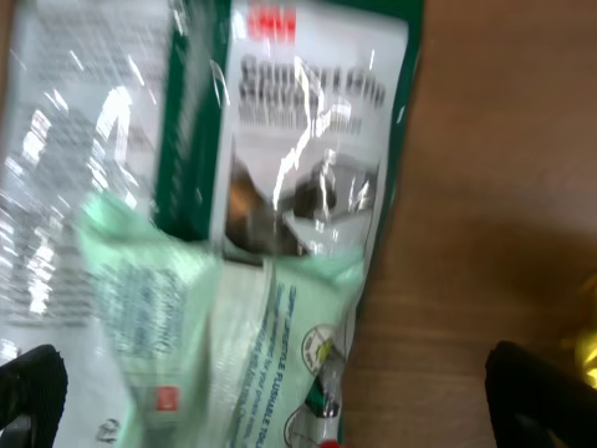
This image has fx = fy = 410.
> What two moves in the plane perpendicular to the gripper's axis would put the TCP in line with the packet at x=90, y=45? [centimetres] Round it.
Left 6 cm / up 7 cm
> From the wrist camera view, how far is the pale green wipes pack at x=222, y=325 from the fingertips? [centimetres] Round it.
Around 2 cm
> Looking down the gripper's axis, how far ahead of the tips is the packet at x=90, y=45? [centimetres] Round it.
Around 8 cm
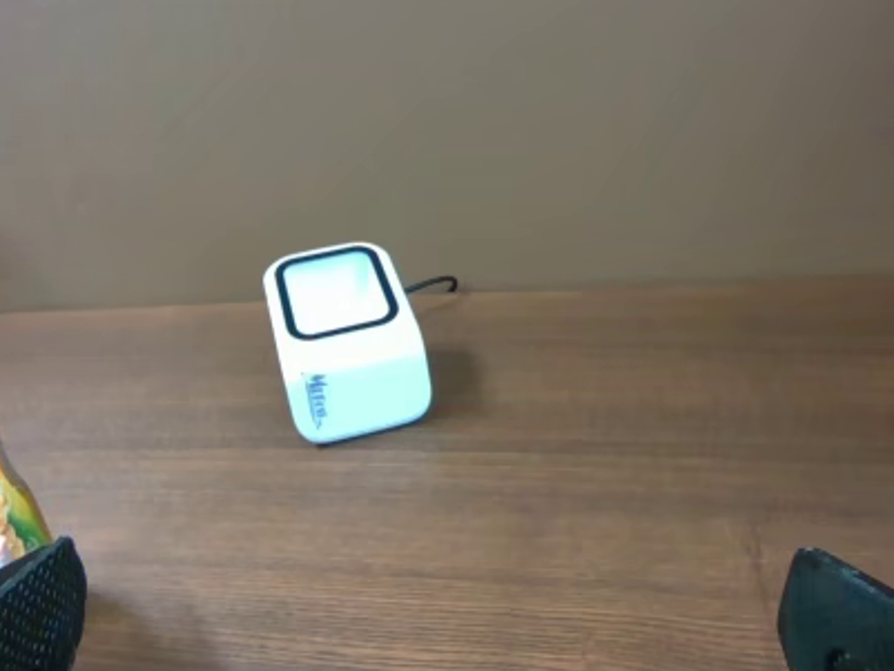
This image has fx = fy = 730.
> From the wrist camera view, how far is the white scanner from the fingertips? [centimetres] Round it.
Around 37 cm
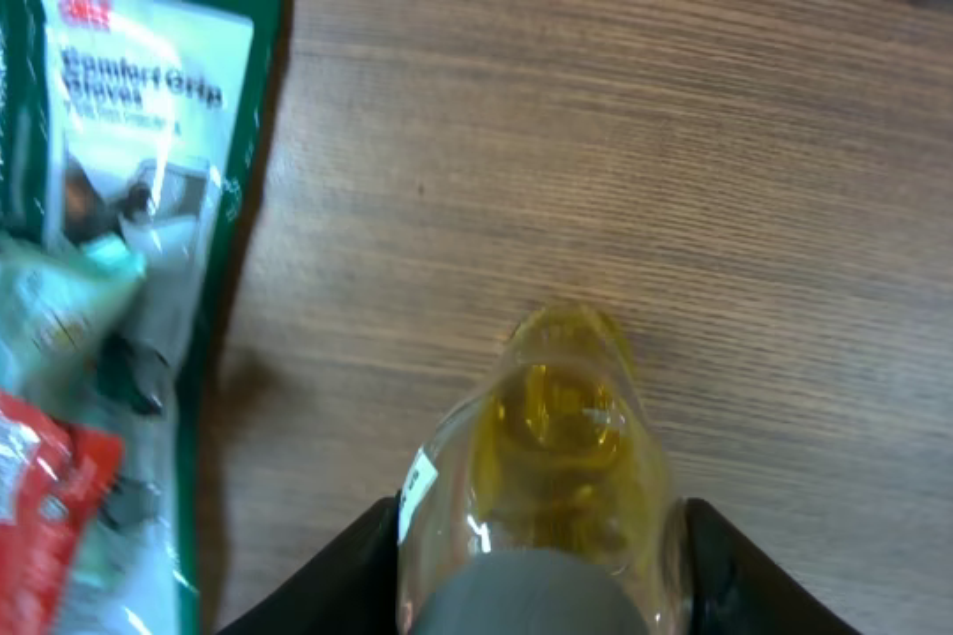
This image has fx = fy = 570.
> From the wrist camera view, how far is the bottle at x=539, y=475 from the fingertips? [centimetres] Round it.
Around 2 cm
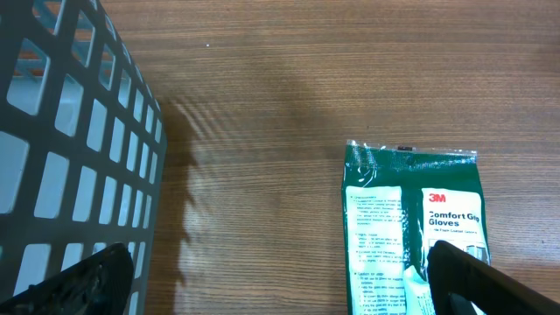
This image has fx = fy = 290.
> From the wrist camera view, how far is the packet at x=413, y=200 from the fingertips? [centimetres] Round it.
Around 21 cm
